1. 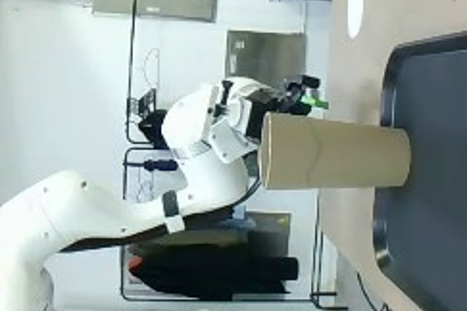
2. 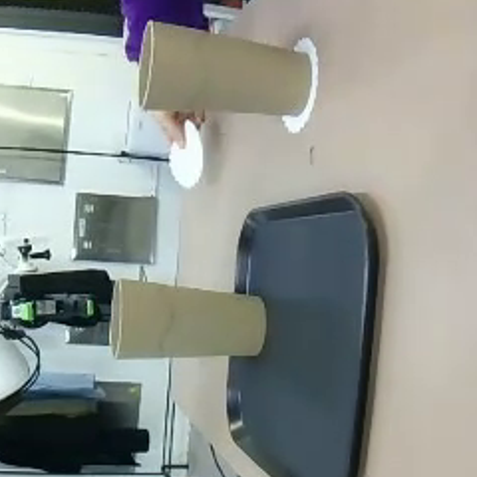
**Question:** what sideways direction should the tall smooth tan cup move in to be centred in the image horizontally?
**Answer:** right

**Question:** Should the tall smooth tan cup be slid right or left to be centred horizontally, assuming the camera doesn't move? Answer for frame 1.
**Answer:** left

